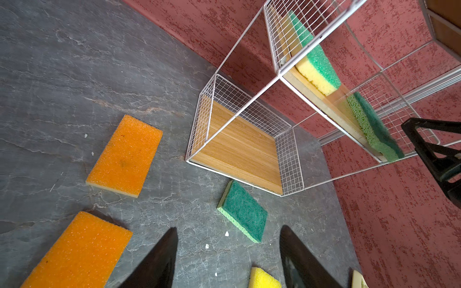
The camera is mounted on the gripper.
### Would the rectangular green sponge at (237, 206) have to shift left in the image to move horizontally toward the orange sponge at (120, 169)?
Yes.

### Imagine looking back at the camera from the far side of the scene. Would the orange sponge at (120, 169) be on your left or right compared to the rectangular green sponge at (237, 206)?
Right.

